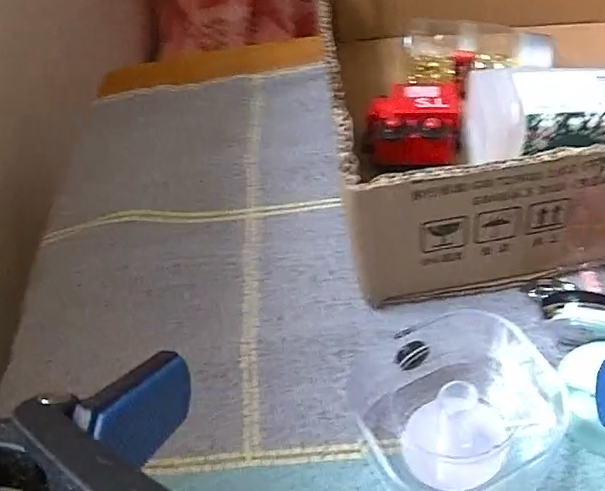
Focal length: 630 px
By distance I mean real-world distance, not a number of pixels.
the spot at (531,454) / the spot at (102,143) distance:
33.5 cm
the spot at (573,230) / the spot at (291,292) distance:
13.9 cm
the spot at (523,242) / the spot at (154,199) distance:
21.5 cm
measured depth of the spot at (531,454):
23.6 cm
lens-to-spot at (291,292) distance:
31.4 cm
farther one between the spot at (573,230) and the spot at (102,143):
the spot at (102,143)
